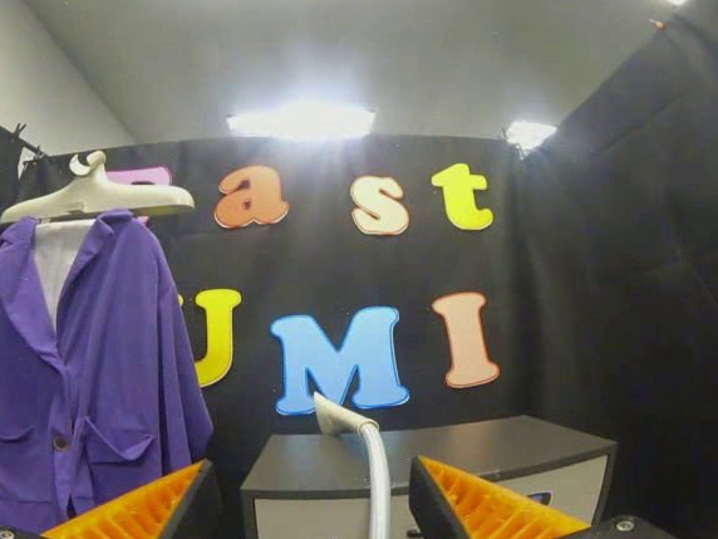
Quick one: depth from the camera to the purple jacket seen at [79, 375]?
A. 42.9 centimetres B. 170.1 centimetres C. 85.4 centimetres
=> A.
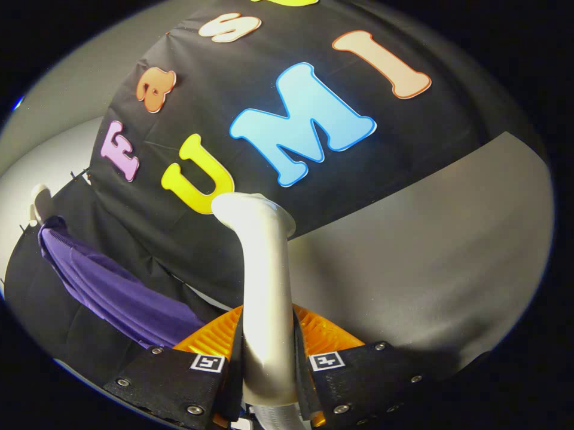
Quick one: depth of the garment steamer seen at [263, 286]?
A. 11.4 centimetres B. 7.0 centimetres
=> A.
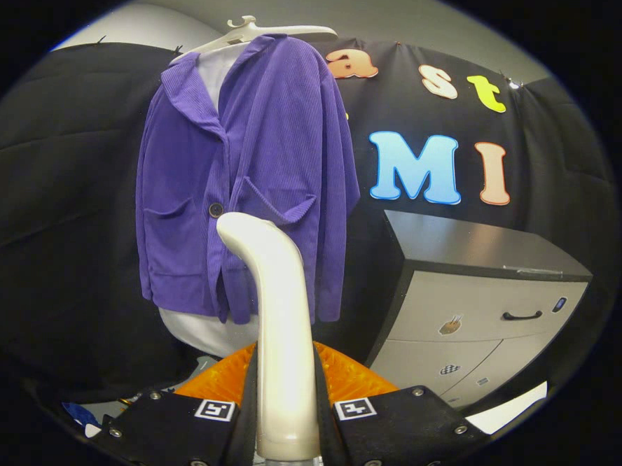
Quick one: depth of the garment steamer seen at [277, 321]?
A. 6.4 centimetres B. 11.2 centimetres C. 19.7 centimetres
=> B.
